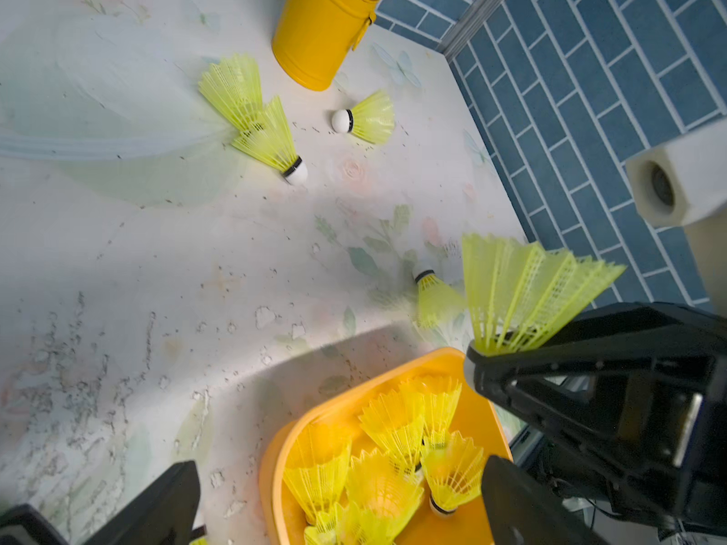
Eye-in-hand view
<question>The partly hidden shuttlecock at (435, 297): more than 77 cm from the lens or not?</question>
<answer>Nope.</answer>
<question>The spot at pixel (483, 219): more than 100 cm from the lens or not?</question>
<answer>Nope.</answer>
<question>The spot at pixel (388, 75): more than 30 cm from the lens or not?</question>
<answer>Yep.</answer>
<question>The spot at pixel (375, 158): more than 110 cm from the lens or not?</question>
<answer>Nope.</answer>
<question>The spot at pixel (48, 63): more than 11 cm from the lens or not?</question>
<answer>Yep.</answer>
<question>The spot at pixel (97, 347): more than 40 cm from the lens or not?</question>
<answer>Nope.</answer>
